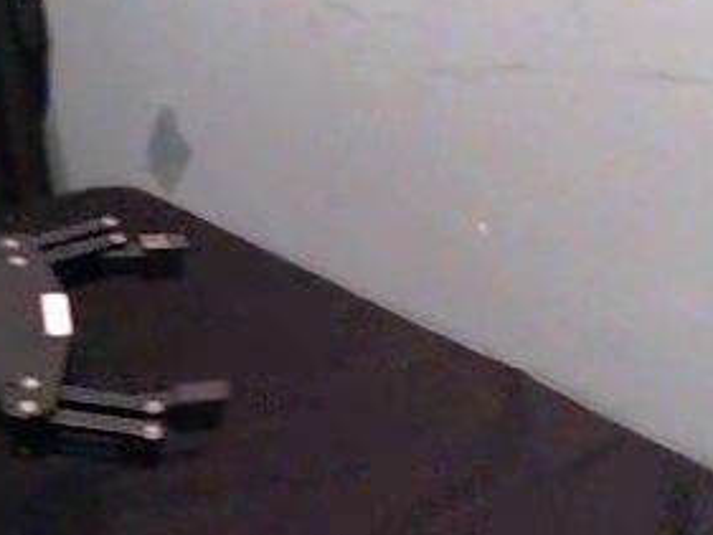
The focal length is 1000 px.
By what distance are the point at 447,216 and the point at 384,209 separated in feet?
0.179

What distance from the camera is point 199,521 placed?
0.450 metres

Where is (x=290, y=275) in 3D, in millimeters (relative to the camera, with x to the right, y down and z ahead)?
(-47, 6, 691)

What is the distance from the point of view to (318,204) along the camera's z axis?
683mm

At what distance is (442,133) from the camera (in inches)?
22.78

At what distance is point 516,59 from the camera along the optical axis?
0.525 meters

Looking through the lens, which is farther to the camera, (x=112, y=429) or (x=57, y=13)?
(x=57, y=13)

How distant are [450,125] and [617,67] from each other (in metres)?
0.113

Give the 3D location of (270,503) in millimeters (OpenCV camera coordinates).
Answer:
(-41, 111, 465)

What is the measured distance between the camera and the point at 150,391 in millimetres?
560

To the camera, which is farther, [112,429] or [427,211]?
[427,211]

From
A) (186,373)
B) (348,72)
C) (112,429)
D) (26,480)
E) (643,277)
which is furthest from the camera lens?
(348,72)

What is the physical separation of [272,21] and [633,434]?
34.6 centimetres

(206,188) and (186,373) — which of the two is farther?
(206,188)

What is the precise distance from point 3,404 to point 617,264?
0.316 m

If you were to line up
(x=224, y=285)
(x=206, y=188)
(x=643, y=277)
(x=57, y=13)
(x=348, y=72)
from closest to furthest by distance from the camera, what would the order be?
1. (x=643, y=277)
2. (x=348, y=72)
3. (x=224, y=285)
4. (x=206, y=188)
5. (x=57, y=13)

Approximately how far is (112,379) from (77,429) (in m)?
0.250

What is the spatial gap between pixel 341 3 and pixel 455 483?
0.297 m

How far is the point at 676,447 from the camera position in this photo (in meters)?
0.514

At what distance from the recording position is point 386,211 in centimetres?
63.3

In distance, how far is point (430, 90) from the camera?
0.577m

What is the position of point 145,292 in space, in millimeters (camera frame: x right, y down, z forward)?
(-144, 17, 673)

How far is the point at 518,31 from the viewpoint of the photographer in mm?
521
